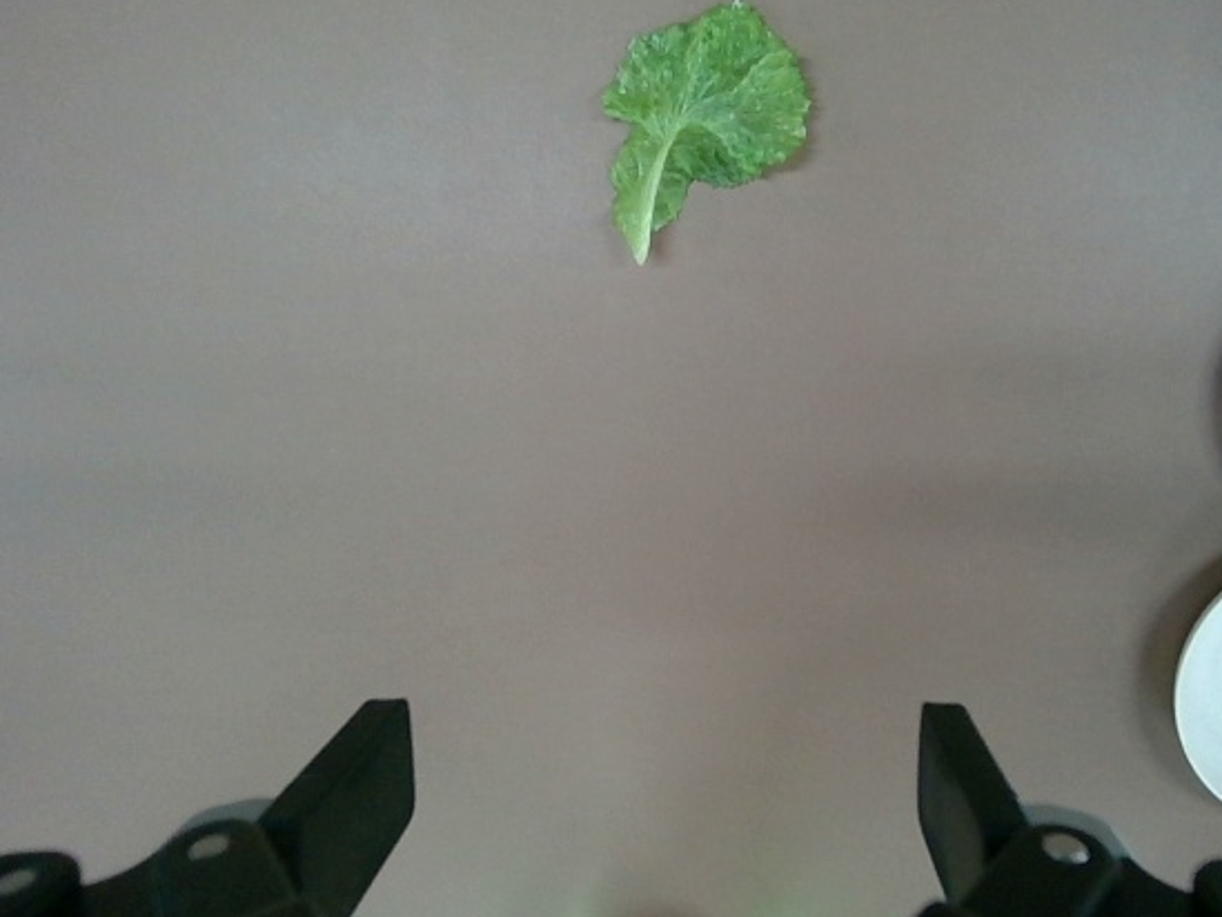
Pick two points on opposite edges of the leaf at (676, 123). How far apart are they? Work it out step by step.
Real size ≈ 13.7 cm
Edge pixels: (612, 170), (786, 45)
Size in the image = √((786 − 612)² + (170 − 45)²) = 214 px
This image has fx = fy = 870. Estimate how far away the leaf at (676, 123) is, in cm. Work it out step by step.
Depth = focal length × real size ÷ size in the image = 870 × 13.7 ÷ 214 = 55.7 cm
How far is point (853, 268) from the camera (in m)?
0.58
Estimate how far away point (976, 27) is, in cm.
54.8
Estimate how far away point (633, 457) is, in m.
0.61
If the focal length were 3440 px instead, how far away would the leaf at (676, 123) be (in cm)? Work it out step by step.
Depth = focal length × real size ÷ size in the image = 3440 × 13.7 ÷ 214 = 220.2 cm
